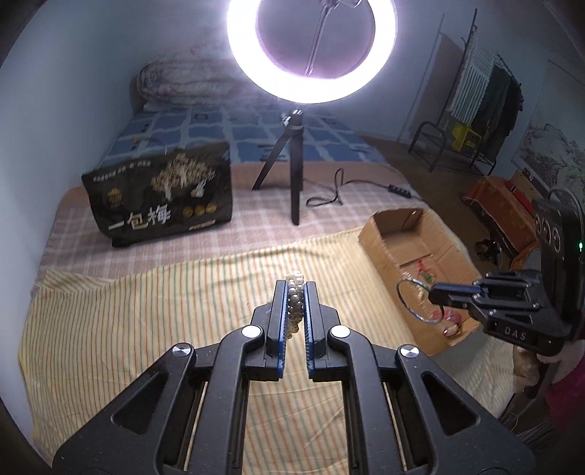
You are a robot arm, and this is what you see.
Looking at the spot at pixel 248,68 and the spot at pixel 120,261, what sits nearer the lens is the spot at pixel 248,68.
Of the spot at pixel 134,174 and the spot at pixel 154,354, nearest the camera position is the spot at pixel 154,354.
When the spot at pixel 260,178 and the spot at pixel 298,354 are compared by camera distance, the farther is the spot at pixel 260,178.
